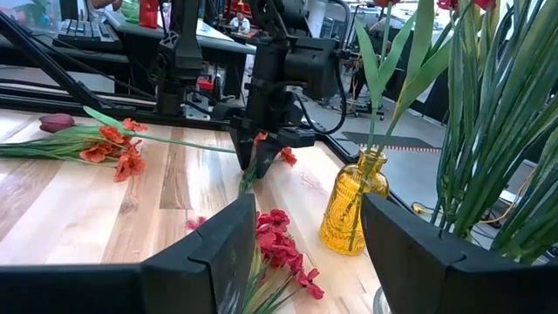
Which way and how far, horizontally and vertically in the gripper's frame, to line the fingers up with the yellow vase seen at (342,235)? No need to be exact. 6 cm to the right; 15 cm down.
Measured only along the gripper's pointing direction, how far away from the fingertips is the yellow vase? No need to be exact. 20 cm.
